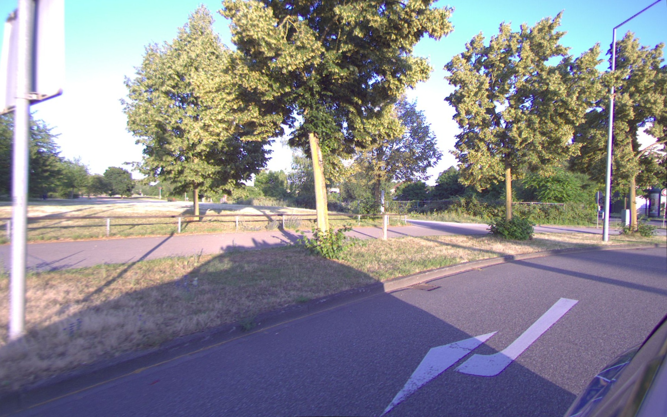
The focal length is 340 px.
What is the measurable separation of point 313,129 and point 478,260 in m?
5.28

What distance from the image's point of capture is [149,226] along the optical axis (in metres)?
13.5

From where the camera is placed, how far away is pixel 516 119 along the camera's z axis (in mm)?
13367

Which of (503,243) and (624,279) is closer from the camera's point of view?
(624,279)

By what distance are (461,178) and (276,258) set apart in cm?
834

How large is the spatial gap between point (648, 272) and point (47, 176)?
40.9 m

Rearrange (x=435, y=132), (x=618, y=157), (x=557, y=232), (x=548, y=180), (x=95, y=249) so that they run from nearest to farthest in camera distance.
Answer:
(x=95, y=249) → (x=618, y=157) → (x=557, y=232) → (x=435, y=132) → (x=548, y=180)

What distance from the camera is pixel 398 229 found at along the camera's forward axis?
17001 millimetres

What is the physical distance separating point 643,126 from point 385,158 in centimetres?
1465

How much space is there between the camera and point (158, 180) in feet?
47.5

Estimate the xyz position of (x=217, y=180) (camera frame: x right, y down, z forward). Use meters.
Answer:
(-4.51, -0.92, 13.91)

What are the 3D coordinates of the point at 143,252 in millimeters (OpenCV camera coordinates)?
(-4628, 1143, 8612)

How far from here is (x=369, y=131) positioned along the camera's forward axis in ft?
33.3

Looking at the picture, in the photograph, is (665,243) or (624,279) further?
(665,243)

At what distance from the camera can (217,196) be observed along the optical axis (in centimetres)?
1493

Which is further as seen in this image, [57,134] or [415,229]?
[57,134]

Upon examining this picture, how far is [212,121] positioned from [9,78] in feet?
12.2

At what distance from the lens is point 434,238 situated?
1381cm

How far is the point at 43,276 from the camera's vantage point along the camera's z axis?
19.2 ft

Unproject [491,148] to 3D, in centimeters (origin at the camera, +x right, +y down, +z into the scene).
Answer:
(654, -215, 1387)

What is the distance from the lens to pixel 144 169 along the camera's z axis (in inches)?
535

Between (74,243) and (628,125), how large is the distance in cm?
2358

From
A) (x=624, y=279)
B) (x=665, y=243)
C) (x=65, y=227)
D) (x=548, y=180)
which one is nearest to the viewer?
(x=624, y=279)
